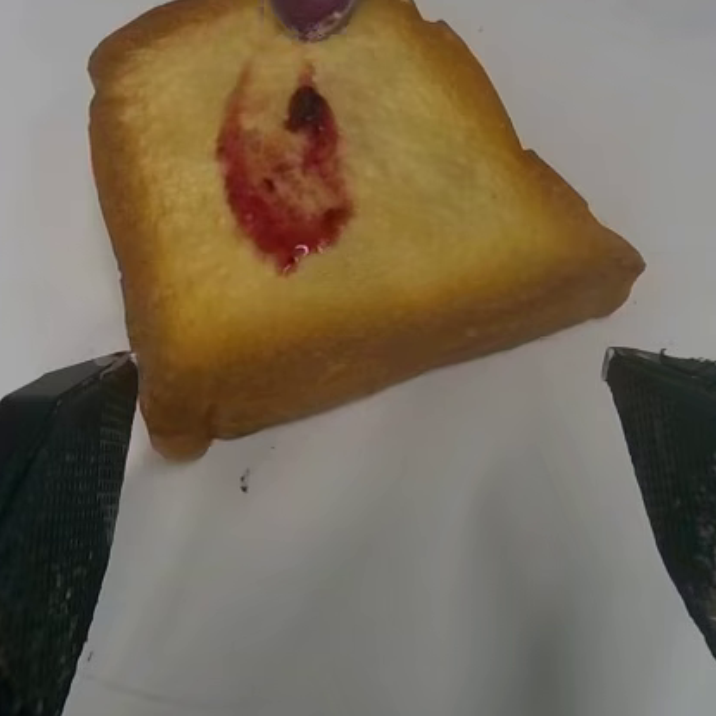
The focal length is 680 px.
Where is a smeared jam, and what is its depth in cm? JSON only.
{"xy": [282, 176], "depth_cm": 16.4}
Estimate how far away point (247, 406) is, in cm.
14.0
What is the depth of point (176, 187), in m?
0.163
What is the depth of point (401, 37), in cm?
19.2
